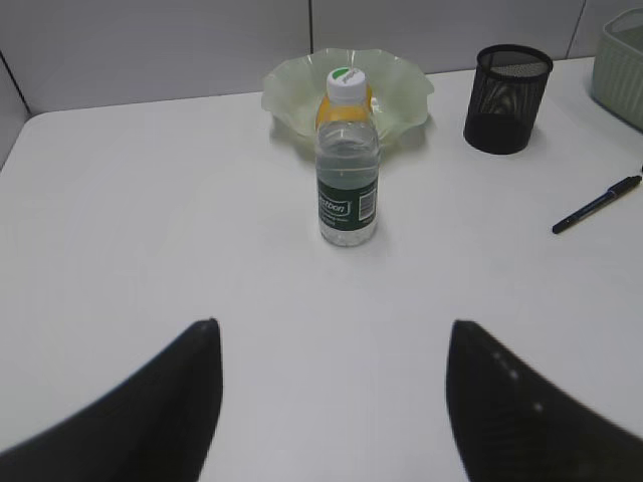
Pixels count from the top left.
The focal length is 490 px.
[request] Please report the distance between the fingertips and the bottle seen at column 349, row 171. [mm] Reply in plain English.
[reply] The distance separating the bottle seen at column 349, row 171 from the fingertips is 319 millimeters.
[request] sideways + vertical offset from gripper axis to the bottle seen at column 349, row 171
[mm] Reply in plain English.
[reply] The in-plane displacement from the gripper axis to the bottle seen at column 349, row 171 amounts to 20 millimeters right and 38 millimeters down.
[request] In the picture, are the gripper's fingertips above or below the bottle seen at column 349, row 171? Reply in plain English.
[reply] In the picture, the gripper's fingertips are below the bottle seen at column 349, row 171.
